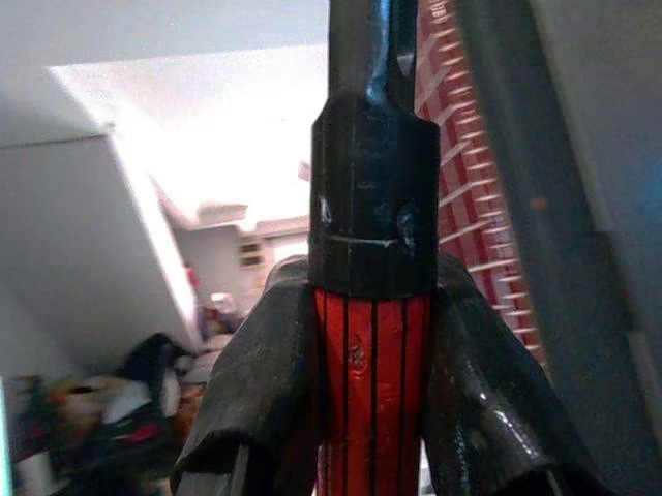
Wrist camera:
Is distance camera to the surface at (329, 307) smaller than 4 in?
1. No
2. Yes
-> 2.
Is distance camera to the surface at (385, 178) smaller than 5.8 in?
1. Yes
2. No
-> 1.
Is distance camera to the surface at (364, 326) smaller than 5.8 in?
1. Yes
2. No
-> 1.
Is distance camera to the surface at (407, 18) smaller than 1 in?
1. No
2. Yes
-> 1.
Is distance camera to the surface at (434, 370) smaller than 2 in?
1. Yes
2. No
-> 2.
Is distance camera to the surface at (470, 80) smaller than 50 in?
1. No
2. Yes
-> 2.
